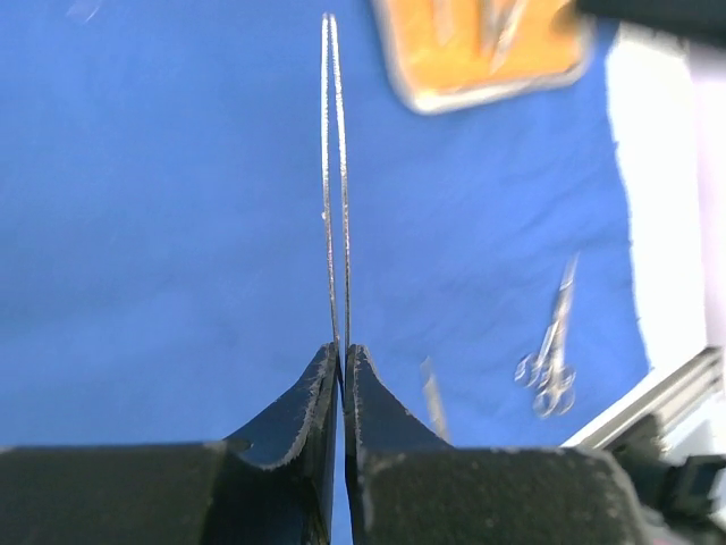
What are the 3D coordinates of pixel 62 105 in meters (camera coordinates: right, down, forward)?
(-0.171, -0.095, 0.243)

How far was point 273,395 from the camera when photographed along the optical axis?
12.40 inches

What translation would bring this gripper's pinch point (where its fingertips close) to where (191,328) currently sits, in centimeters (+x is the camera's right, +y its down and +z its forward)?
(-10.7, 0.9, 13.6)

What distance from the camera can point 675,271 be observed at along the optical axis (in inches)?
24.67

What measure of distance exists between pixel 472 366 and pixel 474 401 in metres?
0.035

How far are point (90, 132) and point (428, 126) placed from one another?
24.9 cm

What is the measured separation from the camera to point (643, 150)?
22.38 inches

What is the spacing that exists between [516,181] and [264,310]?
0.276 metres

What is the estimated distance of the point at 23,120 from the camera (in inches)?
9.22

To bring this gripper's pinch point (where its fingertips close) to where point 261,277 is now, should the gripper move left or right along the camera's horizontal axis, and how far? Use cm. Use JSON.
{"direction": "left", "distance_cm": 6.7}

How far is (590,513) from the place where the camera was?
3.0 centimetres

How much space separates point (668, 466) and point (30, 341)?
62.1cm

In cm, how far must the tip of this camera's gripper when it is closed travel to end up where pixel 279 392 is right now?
18.8

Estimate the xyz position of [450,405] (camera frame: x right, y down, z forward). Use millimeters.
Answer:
(74, 119, 405)

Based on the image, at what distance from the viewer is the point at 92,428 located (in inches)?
10.17

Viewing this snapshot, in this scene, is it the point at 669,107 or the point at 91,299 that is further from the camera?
the point at 669,107

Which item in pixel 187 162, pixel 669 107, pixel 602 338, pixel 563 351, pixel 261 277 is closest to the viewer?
pixel 187 162

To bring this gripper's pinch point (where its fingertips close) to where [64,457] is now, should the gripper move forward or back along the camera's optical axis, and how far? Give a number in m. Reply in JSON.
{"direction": "back", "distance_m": 0.115}

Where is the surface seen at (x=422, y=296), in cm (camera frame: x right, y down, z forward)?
(4.4, 1.8, 37.7)

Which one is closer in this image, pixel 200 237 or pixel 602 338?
pixel 200 237

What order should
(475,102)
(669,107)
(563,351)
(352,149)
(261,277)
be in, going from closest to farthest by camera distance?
(261,277), (352,149), (475,102), (563,351), (669,107)

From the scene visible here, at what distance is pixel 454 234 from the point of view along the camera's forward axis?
1.289ft

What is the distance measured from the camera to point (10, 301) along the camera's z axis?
0.773ft

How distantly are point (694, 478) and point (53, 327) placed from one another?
1.961 ft

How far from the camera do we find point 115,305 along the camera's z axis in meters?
0.261

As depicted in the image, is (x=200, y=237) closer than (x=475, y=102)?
Yes

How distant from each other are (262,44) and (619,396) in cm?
54.6
